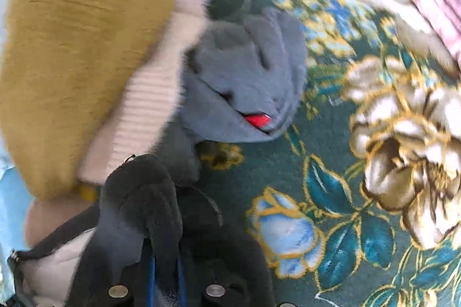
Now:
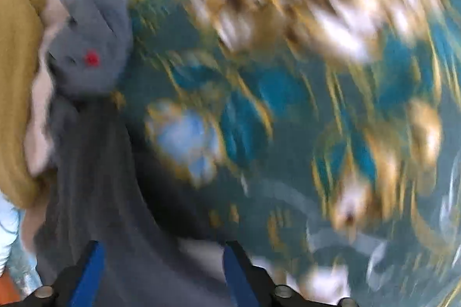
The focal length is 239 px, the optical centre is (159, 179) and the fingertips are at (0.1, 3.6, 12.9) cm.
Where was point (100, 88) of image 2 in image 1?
[230, 140]
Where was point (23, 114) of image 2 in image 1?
[105, 106]
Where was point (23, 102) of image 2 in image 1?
[112, 90]
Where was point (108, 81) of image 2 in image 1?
[246, 139]
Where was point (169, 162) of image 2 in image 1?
[264, 245]
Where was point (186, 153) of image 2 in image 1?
[285, 250]
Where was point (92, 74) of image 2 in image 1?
[244, 131]
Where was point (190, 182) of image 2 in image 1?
[276, 270]
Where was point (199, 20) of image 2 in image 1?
[356, 143]
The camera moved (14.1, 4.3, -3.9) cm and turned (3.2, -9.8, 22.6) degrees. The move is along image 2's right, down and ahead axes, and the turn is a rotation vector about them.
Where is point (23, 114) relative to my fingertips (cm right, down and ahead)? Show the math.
Same point in image 1: (105, 106)
Lens distortion: too large to triangulate
Estimated depth ≈ 26.3 cm
Right of the camera ≈ -17.4 cm
Down from the camera ≈ -8.4 cm
Offset = (right, down, depth) − fingertips = (-17.4, -8.4, 26.3) − (0.1, 3.6, 12.9) = (-17.5, -12.0, 13.4) cm
Would closing now pinch that exact spot? no
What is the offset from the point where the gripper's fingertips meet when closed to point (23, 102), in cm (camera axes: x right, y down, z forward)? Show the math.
Same point in image 1: (112, 90)
Lens distortion: too large to triangulate
Estimated depth ≈ 25.9 cm
Right of the camera ≈ -17.4 cm
Down from the camera ≈ -9.9 cm
Offset = (right, down, depth) − fingertips = (-17.4, -9.9, 25.9) − (0.1, 3.6, 12.9) = (-17.5, -13.5, 13.0) cm
Would closing now pinch that exact spot? no
